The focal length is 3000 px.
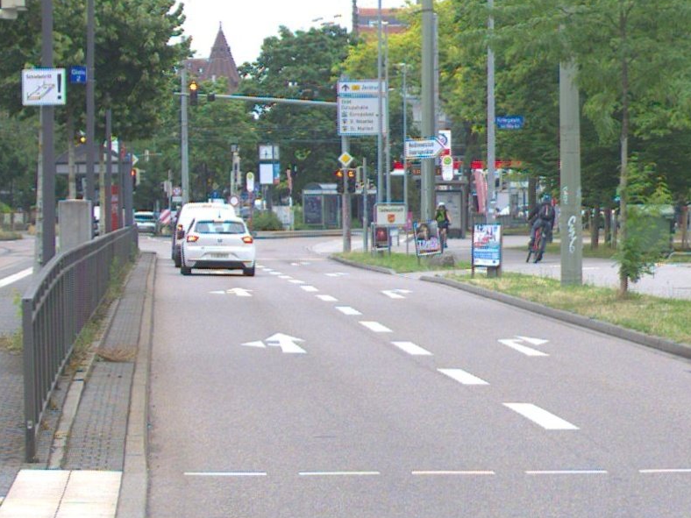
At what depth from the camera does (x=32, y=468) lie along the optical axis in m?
17.6

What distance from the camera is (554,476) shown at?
58.2 feet

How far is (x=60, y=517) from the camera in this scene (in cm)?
1510

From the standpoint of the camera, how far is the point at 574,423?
851 inches

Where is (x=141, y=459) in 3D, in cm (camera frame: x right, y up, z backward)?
(-123, -121, -1828)

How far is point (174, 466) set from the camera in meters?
18.0

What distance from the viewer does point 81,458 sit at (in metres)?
18.3

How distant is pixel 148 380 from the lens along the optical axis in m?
23.6

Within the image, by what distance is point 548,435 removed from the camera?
67.2 feet

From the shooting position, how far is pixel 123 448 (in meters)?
18.7
